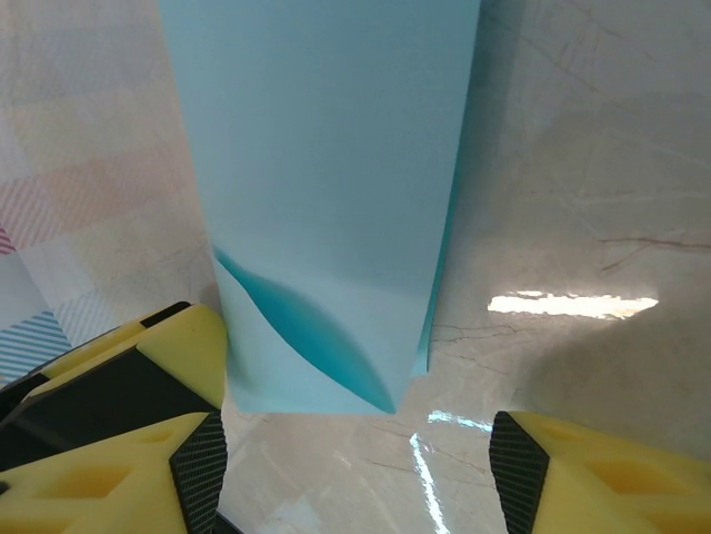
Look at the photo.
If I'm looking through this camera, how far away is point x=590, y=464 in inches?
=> That's 2.6 inches.
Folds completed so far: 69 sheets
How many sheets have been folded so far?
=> 69 sheets
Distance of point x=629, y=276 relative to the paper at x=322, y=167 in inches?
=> The distance is about 2.6 inches.
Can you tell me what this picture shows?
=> A folded sheet of light blue paper lies on a glossy, marble-like surface beside a patterned cloth-like area, with yellow and black gripper parts at the bottom and lower left.
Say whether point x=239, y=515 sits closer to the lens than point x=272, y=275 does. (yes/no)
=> No.
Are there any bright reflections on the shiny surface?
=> Yes, there are bright glare streaks on the glossy surface toward the lower right and bottom.
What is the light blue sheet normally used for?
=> It looks like paper, which is normally used for writing, drawing or crafts.
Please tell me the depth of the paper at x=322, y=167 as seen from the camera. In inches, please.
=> 4.1 inches or so.
